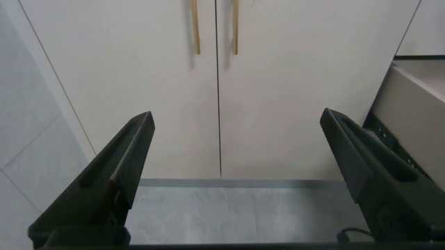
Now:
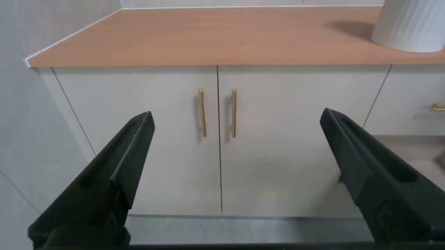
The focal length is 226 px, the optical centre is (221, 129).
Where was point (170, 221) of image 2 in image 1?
[161, 189]
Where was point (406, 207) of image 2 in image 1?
on the gripper
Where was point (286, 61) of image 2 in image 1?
out of view
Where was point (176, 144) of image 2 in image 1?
[163, 71]
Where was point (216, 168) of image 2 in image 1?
[213, 108]
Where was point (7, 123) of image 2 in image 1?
out of view
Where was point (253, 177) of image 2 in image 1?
[258, 122]
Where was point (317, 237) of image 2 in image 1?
[332, 205]
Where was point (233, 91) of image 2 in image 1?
out of view
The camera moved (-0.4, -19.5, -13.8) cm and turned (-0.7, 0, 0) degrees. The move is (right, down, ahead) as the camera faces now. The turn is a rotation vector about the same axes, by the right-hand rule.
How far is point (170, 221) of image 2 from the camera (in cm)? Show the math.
Same point in image 1: (161, 189)
Lens distortion: small
Corrected for the turn = (161, 189) rotated by (0.7, 0, 0) degrees = (161, 186)
Shift in y = 186 - 221 = -35 px
Pixels from centre = 186 - 129 = 57 px
Depth = (focal length * move down - pixels from centre * move ahead) / shift = (226 * (-19.5) - 57 * (-13.8)) / (-35) = (-4407 - (-786.6)) / (-35) = -3620.4 / (-35) = 103.4 cm
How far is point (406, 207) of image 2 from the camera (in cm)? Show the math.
Same point in image 1: it moves with the camera, so can't triangulate
Depth ~ 6.8 cm
